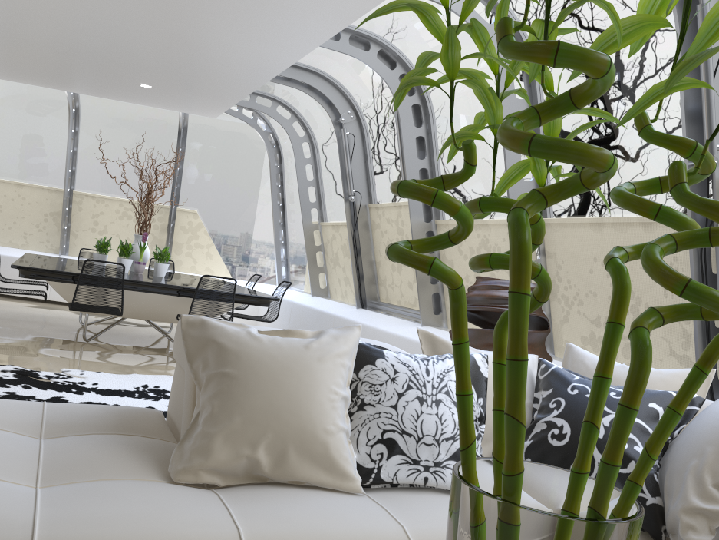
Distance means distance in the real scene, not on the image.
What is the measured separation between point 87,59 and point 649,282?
5850 mm

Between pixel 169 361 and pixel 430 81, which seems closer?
pixel 430 81

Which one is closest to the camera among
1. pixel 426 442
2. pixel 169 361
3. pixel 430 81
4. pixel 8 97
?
pixel 430 81

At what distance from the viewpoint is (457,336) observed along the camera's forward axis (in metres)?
0.78

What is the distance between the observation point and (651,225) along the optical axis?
4096 mm

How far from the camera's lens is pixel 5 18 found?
237 inches

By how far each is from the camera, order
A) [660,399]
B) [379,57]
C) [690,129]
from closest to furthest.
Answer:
[660,399]
[690,129]
[379,57]

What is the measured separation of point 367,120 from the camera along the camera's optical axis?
7549 mm

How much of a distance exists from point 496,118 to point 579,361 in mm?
2160

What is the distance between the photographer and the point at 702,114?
343cm

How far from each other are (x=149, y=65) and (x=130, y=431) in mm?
5410

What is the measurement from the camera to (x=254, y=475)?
6.60ft

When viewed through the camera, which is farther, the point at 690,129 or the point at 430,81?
the point at 690,129

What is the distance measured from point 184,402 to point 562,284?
10.8 ft

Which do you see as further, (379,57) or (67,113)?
(67,113)

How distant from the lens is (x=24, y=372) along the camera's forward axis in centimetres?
515

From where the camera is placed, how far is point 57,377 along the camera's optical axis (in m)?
5.17

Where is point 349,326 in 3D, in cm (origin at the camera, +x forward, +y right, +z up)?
(233, -3, -19)

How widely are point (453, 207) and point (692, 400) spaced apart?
6.55 feet

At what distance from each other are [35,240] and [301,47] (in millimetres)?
6743

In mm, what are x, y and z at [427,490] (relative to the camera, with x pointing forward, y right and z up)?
(2139, 215, -692)

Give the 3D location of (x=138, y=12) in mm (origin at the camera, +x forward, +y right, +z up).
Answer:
(5346, -1737, 2021)

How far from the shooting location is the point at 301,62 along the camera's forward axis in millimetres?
7218
